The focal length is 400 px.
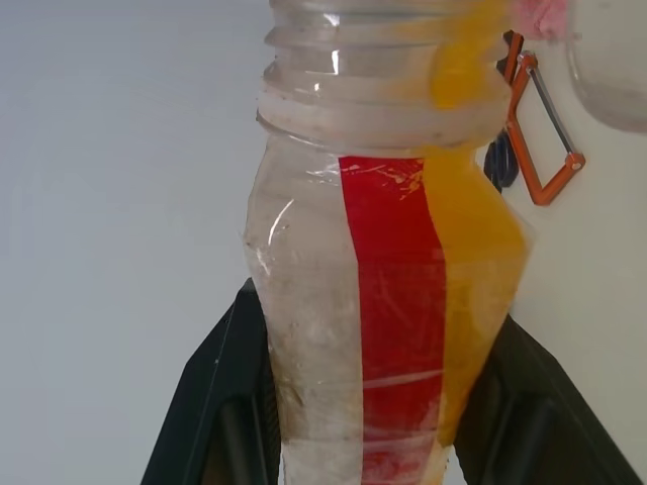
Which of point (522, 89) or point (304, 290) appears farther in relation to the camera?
point (522, 89)

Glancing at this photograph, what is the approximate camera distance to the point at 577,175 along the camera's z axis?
34.6 centimetres

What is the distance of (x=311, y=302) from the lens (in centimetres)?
6.0

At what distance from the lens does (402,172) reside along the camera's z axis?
0.061 metres

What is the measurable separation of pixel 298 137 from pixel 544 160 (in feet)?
1.355

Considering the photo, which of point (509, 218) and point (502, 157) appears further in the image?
point (502, 157)

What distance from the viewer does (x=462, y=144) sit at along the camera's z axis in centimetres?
6.1

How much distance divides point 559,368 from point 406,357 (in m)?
0.025

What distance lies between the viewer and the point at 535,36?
39.7 centimetres

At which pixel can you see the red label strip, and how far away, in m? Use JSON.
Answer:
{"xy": [395, 302], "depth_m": 0.057}

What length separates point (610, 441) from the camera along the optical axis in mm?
60

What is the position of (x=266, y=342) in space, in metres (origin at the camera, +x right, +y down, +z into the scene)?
(-0.010, 0.016, 0.068)

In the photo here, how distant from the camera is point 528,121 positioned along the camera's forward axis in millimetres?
446

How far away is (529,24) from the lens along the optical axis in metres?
0.385

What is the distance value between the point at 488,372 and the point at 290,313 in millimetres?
33

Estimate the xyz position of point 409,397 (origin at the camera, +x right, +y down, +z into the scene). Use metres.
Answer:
(0.014, 0.025, 0.065)
